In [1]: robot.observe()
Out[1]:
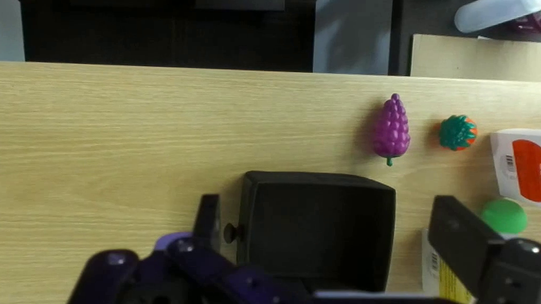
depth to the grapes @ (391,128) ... 467 mm
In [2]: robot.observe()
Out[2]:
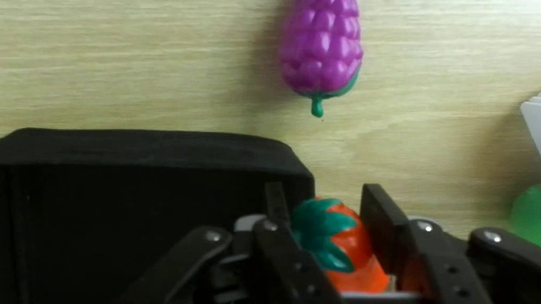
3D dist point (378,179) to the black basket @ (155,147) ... 154 mm
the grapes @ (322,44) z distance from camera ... 197 mm
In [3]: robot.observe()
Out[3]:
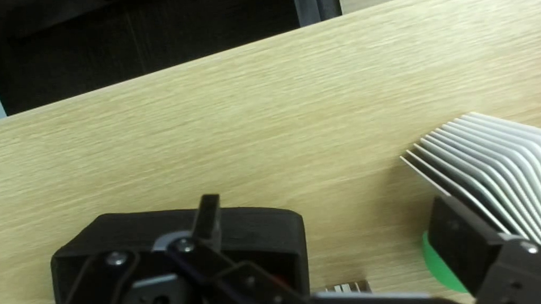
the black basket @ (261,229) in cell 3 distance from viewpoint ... 268 mm
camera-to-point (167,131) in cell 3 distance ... 297 mm
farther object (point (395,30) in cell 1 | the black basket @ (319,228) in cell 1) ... point (395,30) in cell 1
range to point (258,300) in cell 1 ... 85 mm
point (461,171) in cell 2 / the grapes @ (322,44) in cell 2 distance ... 153 mm
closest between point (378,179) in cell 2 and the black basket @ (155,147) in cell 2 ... the black basket @ (155,147) in cell 2
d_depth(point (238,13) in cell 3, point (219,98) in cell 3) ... 757 mm
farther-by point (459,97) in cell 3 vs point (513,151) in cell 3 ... 81 mm
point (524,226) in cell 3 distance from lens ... 198 mm
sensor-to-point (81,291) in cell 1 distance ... 92 mm
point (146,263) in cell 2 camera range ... 249 mm
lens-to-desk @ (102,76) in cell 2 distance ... 225 mm
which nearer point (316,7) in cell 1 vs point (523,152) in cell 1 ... point (523,152) in cell 1
